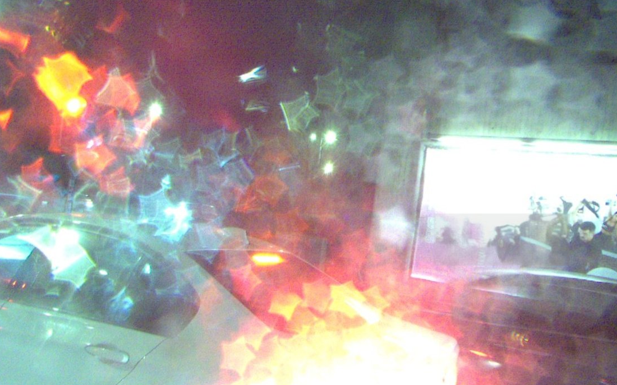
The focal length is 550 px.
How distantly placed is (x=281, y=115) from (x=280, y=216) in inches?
824

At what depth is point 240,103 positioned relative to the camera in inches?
1167

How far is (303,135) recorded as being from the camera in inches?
1501

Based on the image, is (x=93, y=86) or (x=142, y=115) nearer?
(x=93, y=86)

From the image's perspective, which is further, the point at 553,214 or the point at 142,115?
the point at 142,115

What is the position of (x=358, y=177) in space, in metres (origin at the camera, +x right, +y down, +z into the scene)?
(1.54, -0.45, 17.79)

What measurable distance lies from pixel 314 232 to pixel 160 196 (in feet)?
187

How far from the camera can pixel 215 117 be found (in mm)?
28335

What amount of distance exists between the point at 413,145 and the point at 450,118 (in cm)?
84

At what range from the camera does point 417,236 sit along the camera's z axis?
1102 cm

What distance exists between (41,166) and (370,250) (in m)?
51.6

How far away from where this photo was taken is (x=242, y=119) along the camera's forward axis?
28944 millimetres

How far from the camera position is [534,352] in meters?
4.28

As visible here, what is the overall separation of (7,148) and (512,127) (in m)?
49.3

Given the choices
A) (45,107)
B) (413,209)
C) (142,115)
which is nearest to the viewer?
(413,209)

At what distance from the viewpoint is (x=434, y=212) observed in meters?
11.0

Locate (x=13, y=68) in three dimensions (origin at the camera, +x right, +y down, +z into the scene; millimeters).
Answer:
(-36774, -14956, 66653)

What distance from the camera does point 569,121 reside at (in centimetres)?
1032

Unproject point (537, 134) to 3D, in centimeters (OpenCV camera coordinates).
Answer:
(408, -99, 1047)

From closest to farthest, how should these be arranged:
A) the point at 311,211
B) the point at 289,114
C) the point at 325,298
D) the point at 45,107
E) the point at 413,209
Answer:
the point at 325,298 < the point at 413,209 < the point at 311,211 < the point at 289,114 < the point at 45,107

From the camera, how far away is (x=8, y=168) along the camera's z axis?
50035 mm

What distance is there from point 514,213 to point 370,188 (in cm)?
647
